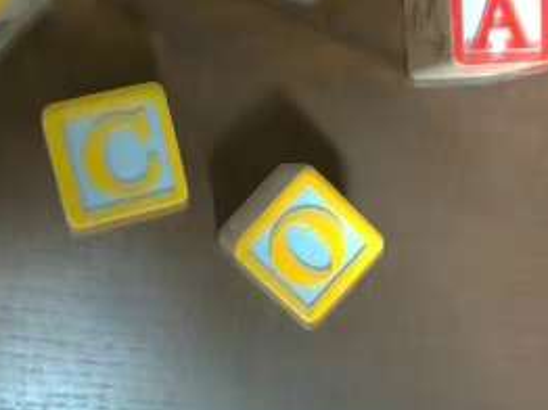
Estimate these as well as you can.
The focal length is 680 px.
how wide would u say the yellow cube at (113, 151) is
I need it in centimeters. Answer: 2.9cm
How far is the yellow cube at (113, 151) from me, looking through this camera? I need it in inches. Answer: 6.4in
